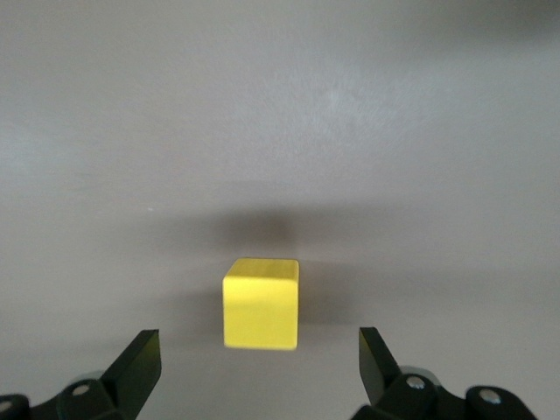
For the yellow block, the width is 0.050m.
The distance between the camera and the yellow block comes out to 0.222m.
